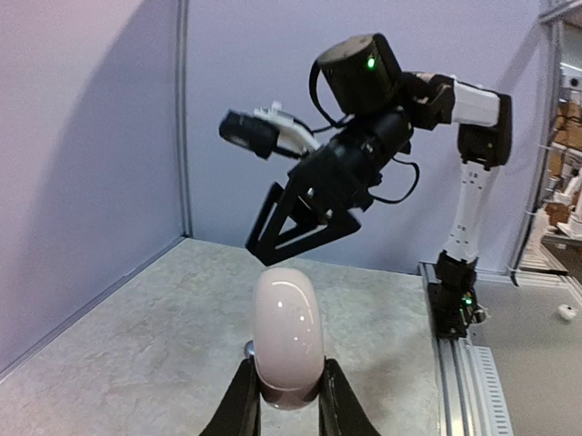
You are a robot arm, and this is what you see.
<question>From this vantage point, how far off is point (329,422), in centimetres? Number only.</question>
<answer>7</answer>
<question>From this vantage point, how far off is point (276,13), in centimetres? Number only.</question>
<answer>70</answer>
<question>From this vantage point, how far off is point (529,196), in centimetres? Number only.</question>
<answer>66</answer>
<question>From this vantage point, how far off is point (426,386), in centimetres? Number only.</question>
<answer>43</answer>
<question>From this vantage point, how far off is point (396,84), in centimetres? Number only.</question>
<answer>27</answer>
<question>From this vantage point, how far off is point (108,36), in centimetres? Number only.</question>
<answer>55</answer>
